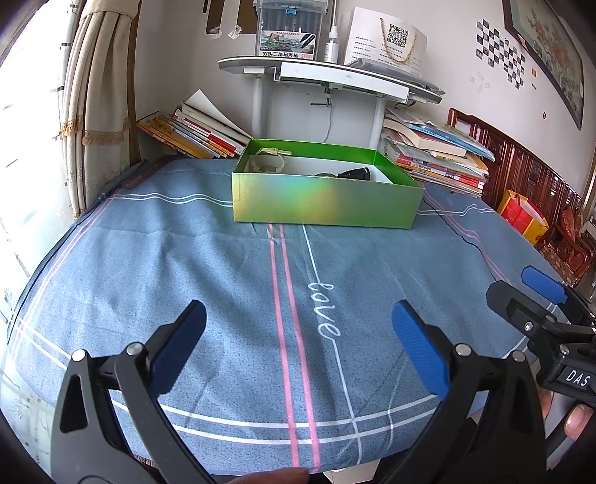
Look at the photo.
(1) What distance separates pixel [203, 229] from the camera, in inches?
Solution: The camera depth at pixel [203, 229] is 11.2 inches.
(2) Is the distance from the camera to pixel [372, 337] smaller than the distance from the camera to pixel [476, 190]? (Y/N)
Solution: Y
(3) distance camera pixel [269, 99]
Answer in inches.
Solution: The photo places pixel [269, 99] at a depth of 22.6 inches.
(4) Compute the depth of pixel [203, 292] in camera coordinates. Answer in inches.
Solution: From where the picture was taken, pixel [203, 292] is about 8.1 inches away.
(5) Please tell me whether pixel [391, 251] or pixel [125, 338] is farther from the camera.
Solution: Depth comparison of pixel [391, 251] and pixel [125, 338]: the farther is pixel [391, 251].
